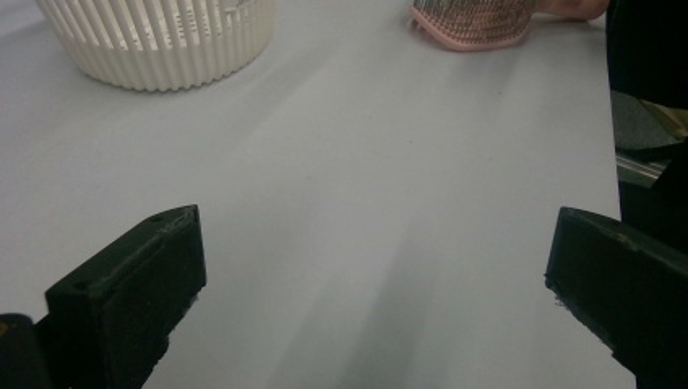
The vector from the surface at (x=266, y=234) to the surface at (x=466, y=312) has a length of 10.1 centimeters.
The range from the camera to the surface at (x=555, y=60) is 32.1 centimeters.
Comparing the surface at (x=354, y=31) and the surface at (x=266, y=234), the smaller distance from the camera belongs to the surface at (x=266, y=234).
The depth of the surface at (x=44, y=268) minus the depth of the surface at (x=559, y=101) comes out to -12.9 centimeters.
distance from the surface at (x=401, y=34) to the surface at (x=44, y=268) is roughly 30.4 centimeters
